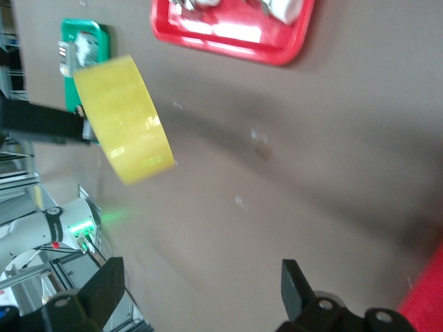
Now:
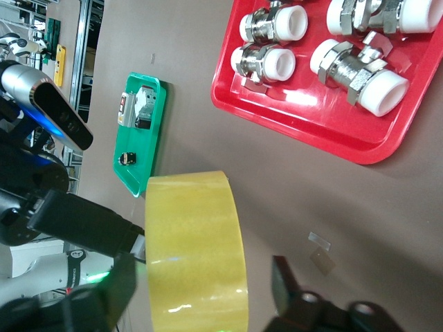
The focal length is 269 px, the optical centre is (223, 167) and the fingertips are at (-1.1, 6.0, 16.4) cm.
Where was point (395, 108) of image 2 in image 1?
[299, 15]
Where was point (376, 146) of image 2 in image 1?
[287, 49]
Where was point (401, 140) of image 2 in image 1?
[304, 39]
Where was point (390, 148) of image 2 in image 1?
[297, 48]
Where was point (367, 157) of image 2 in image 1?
[282, 58]
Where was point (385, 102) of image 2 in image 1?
[290, 9]
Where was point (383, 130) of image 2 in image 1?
[292, 34]
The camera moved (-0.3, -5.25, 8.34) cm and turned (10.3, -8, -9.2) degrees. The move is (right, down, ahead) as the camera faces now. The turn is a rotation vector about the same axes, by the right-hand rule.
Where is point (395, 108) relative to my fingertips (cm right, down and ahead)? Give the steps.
Same point in image 1: (299, 15)
Lens distortion: small
Corrected for the turn = (299, 15) rotated by (-10.3, 8, 9.2) degrees = (353, 83)
Parallax in x = 353 − 395 = -42 px
Pixels from centre = 353 − 223 = 130 px
Depth = (focal length × move right − pixels from centre × move ahead) / parallax = (269 × (-0.3) − 130 × 8.34) / (-42) = (-80.7 − 1084.2) / (-42) = -1164.9 / (-42) = 27.7 cm
Right of the camera ≈ 18.0 cm
Down from the camera ≈ -6.1 cm
From the fingertips = (right, down, depth) − fingertips = (18.0, -6.1, 27.7) − (-1.1, 6.0, 16.4) = (19.1, -12.1, 11.3) cm
Between the fingers? no
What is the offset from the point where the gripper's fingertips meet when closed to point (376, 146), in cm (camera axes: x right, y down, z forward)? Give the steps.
Same point in image 1: (287, 49)
Lens distortion: small
Corrected for the turn = (287, 49) rotated by (-10.3, 8, 9.2) degrees = (338, 113)
Parallax in x = 338 − 376 = -38 px
Pixels from centre = 338 − 223 = 115 px
Depth = (focal length × move right − pixels from centre × move ahead) / parallax = (269 × (-0.3) − 115 × 8.34) / (-38) = (-80.7 − 959.1) / (-38) = -1039.8 / (-38) = 27.4 cm
Right of the camera ≈ 15.8 cm
Down from the camera ≈ -2.1 cm
From the fingertips = (right, down, depth) − fingertips = (15.8, -2.1, 27.4) − (-1.1, 6.0, 16.4) = (16.9, -8.1, 11.0) cm
Between the fingers? no
